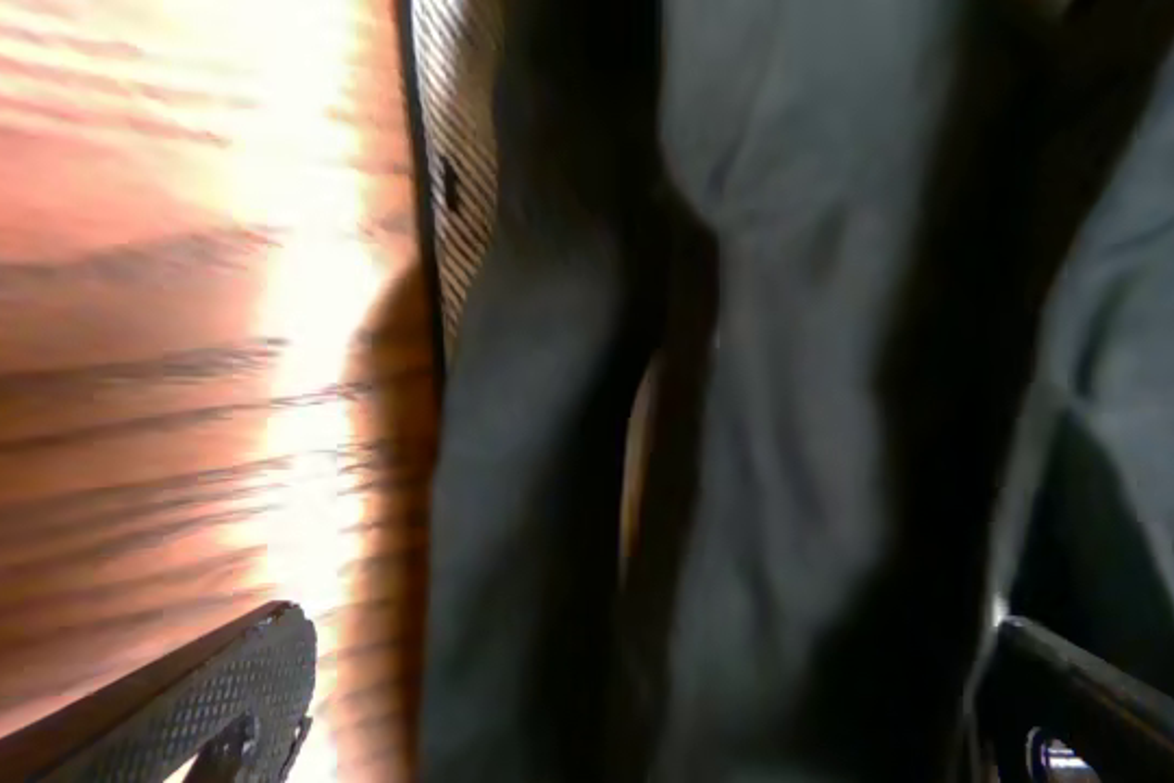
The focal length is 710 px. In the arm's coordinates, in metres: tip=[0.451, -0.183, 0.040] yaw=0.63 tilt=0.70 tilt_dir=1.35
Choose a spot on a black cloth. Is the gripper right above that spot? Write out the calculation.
Black cloth: at (951, 220)
Spot straight below the gripper: (532, 574)
Offset right in the image ~ 0.097 m
Offset up in the image ~ 0.074 m
Image right, in the arm's axes = (cos(yaw), sin(yaw)) = (cos(0.63), sin(0.63)) = (0.808, 0.589)
Image up, in the arm's axes = (-sin(yaw), cos(yaw)) = (-0.589, 0.808)
Move = offset right * image right + offset up * image up = 0.097 * (0.808, 0.589) + 0.074 * (-0.589, 0.808) = (0.035, 0.117) m
Goal = tip + move = (0.451, -0.183) + (0.035, 0.117) = (0.486, -0.066) m
Length of the move = sqrt(0.035**2 + 0.117**2) = 0.122 m
Lined up (within 0.02 m)? 0.122 >= 0.02, so no
